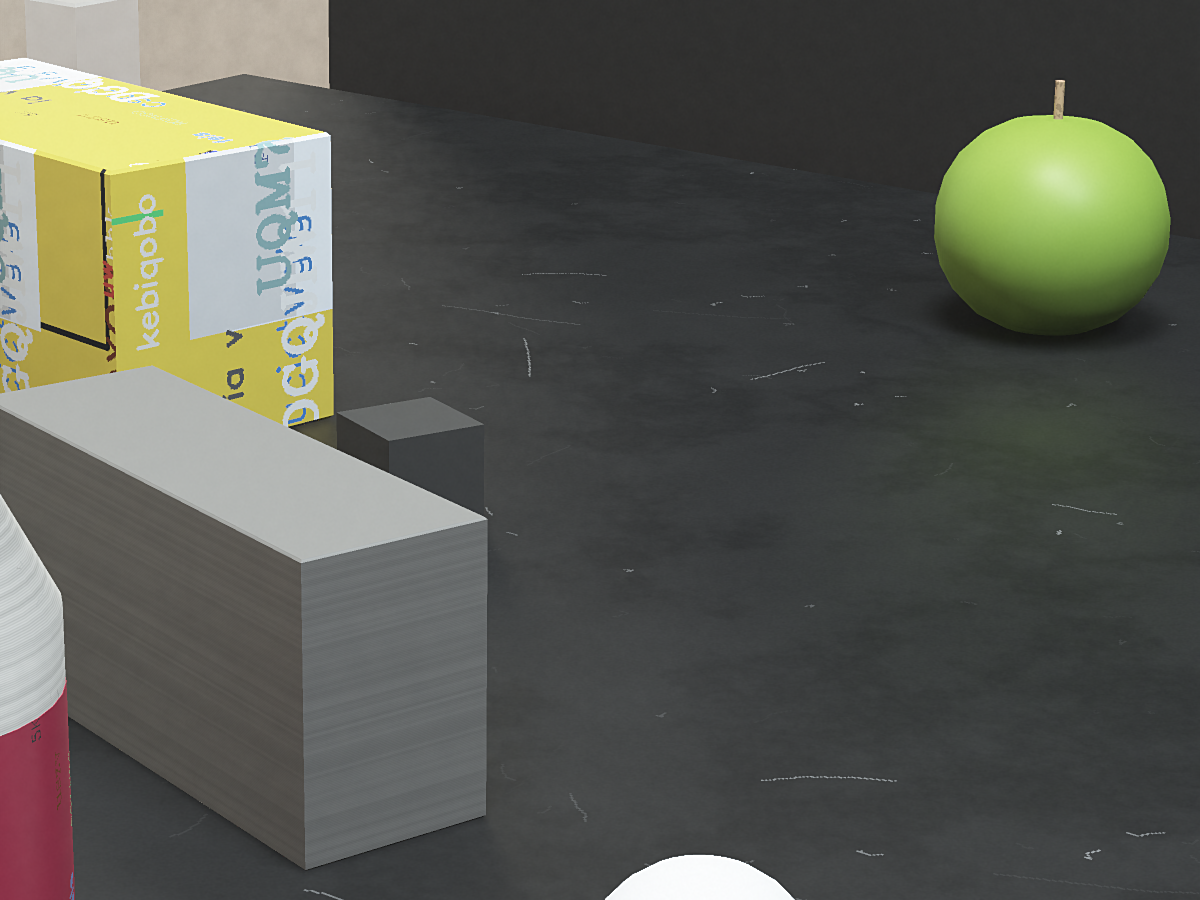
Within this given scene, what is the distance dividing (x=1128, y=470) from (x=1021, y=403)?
0.06 metres

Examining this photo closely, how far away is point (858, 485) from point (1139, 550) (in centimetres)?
7.1

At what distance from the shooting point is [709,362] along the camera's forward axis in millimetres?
804

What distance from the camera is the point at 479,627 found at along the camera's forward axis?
52.3 centimetres

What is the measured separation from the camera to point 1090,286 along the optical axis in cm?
80.6

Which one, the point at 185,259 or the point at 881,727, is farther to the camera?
the point at 185,259

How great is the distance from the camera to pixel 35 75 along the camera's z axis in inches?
31.11

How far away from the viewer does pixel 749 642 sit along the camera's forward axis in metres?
0.61

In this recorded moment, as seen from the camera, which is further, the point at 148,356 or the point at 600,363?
the point at 600,363

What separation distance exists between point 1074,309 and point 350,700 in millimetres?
353

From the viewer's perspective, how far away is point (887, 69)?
1.06 metres

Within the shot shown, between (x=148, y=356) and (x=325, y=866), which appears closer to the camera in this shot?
(x=325, y=866)

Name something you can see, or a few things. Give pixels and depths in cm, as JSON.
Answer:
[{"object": "block", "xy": [257, 611], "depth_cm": 51.0}]

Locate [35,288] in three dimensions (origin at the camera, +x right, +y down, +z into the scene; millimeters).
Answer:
(-131, -37, 718)

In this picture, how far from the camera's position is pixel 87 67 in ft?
12.63

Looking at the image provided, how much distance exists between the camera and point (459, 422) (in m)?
0.67

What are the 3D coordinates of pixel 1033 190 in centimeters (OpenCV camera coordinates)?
(11.2, -6.7, 80.2)

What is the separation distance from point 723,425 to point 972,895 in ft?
0.84
